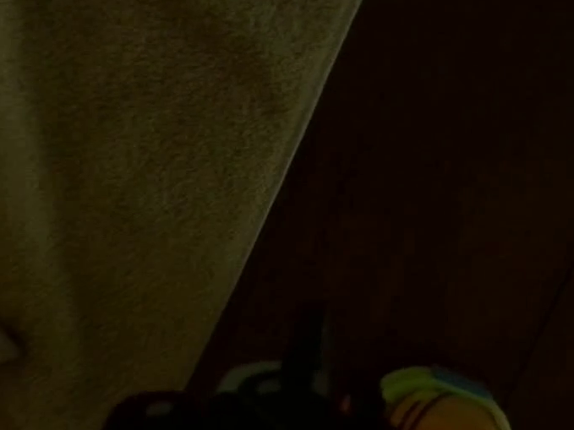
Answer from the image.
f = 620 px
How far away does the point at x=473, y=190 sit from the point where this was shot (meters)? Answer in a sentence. In camera coordinates, the point at x=473, y=190 has a depth of 0.318 meters.
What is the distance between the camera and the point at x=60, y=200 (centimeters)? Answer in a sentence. The point at x=60, y=200 lies at roughly 31.9 centimeters from the camera.
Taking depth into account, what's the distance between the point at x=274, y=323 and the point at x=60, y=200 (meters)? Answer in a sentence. The point at x=274, y=323 and the point at x=60, y=200 sit about 0.120 meters from each other.
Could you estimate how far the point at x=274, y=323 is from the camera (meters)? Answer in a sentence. From the viewpoint of this photo, the point at x=274, y=323 is 0.330 meters away.
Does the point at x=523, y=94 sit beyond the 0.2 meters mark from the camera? Yes.
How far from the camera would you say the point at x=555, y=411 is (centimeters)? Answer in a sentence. The camera is separated from the point at x=555, y=411 by 33.0 centimeters.
